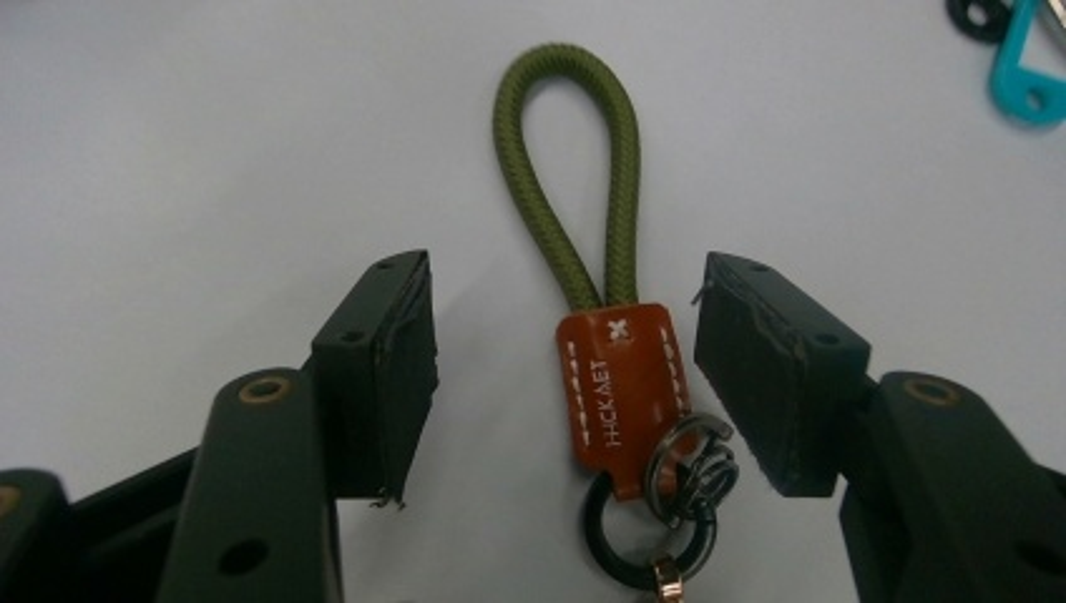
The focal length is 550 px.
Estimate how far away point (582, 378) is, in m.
0.114
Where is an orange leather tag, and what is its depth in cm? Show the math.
Location: (624, 383)
Edge pixels: (612, 307), (641, 493)
Size in the image = √((641 - 612)² + (493 - 307)²) = 188 px
Physical size ≈ 3.9 cm
Depth = focal length · physical size / size in the image = 550 · 3.9 / 188 = 11.4 cm
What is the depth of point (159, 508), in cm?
6.7
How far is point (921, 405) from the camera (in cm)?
6.7
